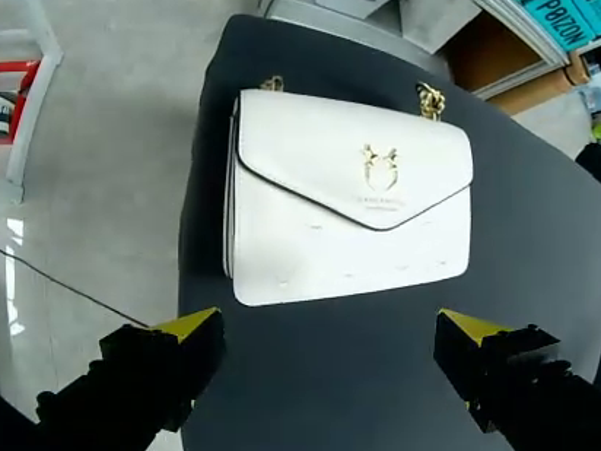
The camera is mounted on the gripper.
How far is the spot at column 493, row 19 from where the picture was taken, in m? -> 0.972 m
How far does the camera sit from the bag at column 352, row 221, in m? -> 0.197 m
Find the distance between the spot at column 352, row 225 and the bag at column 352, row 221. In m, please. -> 0.003 m
